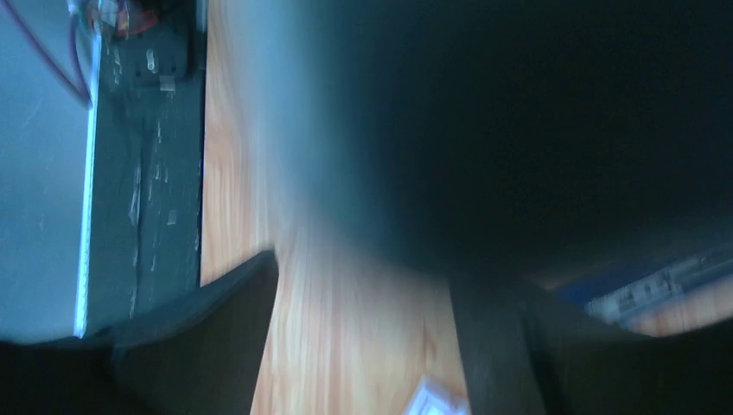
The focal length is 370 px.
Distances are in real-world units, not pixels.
how far away is the point at (182, 243) from the point at (296, 163)
Answer:
About 130 millimeters
Measure how far the point at (442, 322) and the point at (498, 380) are from each other.
Answer:
About 190 millimeters
Tell me how far into the scene the point at (660, 276) sits, measured from the camera.
Answer:
About 246 millimeters
